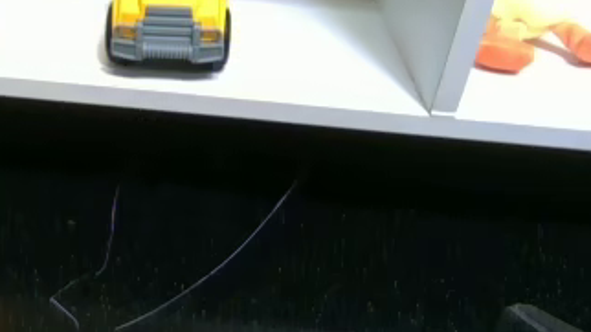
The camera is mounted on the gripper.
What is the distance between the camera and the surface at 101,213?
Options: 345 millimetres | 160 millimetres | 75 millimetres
345 millimetres
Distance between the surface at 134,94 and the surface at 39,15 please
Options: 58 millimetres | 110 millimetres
110 millimetres
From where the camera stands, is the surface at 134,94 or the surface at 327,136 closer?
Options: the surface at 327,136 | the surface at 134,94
the surface at 134,94
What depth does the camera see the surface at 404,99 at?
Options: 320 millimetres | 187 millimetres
320 millimetres
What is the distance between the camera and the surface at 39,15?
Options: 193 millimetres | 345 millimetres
345 millimetres
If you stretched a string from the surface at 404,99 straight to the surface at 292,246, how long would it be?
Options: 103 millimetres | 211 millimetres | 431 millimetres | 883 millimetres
103 millimetres
